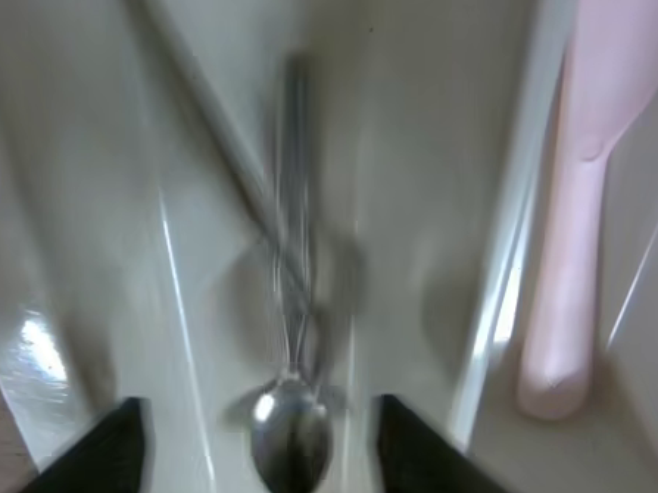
What's the approach-axis offset to the spoon located at (x=290, y=428) from the fingertips?
[A] 40 mm
[B] 26 mm
Answer:
[A]
Should the hand be moved left or right to match up with the pale pink plastic knife?
[A] left
[B] right
Answer:
[B]
What's the image-vertical offset of the spoon located at (x=290, y=428) from the gripper's line in the wrist camera?
[A] 45 mm up
[B] 45 mm down
Answer:
[B]
Which side of the fingers is the handle located at (x=560, y=339) on, and how far over?
[A] 92 mm to the left
[B] 92 mm to the right
Answer:
[B]
how far till the fingertips are even with the handle located at (x=560, y=339)
[A] 28 mm
[B] 85 mm
[C] 49 mm
Answer:
[C]
For the hand to aim right at the pale pink plastic knife, up or down according to its camera?
[A] down
[B] up
Answer:
[B]
